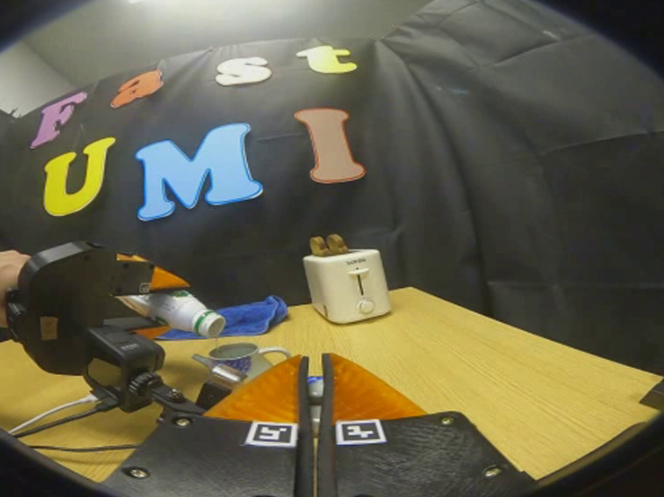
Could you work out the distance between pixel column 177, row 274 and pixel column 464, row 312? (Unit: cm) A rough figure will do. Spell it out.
sixty-eight centimetres
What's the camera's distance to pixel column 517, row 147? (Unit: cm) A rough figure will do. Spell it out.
fifty-three centimetres
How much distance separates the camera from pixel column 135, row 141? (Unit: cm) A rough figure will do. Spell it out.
sixty-nine centimetres
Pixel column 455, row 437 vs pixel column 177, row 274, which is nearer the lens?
pixel column 455, row 437
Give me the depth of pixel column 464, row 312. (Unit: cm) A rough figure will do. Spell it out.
forty-seven centimetres
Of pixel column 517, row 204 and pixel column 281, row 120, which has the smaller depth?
pixel column 517, row 204
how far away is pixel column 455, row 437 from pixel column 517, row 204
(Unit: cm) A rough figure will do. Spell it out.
sixty-four centimetres
